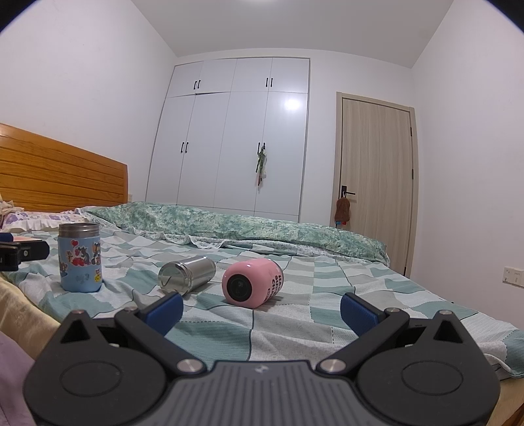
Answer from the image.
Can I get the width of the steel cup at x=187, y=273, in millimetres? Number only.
60
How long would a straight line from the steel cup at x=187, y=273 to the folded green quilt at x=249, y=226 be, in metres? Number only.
0.808
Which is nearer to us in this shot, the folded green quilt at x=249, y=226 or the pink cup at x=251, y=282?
pink cup
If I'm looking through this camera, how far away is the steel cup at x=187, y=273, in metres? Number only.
0.419
